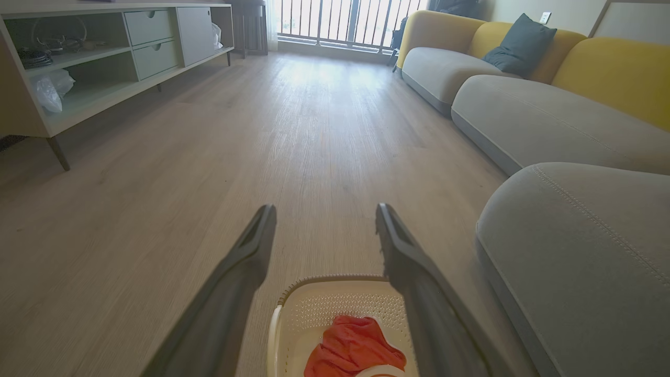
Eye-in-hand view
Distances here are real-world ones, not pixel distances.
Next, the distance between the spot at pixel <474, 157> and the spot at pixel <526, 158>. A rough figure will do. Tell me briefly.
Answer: About 31cm, straight-line.
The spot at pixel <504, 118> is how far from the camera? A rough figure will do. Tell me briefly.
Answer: Depth: 115cm.
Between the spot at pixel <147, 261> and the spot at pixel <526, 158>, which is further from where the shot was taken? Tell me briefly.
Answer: The spot at pixel <526, 158> is the farther one.
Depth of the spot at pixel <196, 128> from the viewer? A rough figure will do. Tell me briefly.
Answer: I'd say 124cm.
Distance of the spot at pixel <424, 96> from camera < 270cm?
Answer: Yes.
